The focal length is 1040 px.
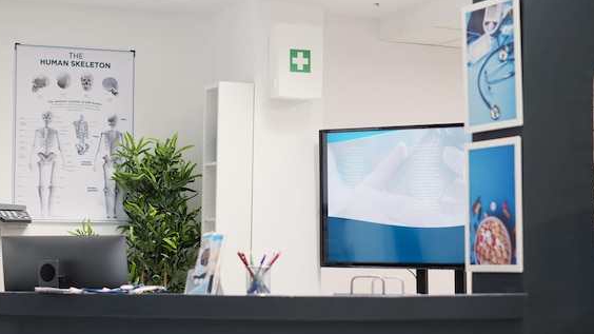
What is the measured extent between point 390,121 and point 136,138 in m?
2.16

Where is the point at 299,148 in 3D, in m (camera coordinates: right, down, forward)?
(0.02, -0.15, 8.10)

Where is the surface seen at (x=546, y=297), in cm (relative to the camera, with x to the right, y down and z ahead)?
(105, 55, 438)

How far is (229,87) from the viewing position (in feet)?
25.7

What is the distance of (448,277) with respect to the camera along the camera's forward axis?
29.4ft

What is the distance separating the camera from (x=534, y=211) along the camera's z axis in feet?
14.4

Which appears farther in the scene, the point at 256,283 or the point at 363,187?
the point at 363,187

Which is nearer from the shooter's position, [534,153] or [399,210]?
[534,153]

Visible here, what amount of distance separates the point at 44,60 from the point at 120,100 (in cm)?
67

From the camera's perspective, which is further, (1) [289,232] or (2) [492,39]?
(1) [289,232]

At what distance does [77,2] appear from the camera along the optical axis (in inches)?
324

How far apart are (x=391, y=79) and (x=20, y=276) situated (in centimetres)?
493

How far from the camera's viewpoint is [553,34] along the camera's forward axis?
4.47 meters

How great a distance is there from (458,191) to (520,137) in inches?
125

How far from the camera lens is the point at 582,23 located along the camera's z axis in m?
4.54

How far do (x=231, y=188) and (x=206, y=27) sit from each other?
5.16 feet

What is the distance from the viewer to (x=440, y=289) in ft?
29.3

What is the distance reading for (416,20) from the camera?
8.32 metres

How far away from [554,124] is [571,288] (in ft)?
2.31

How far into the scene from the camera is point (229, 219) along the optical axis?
780 cm

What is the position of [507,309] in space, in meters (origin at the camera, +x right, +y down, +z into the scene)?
(0.86, 0.58, 4.25)
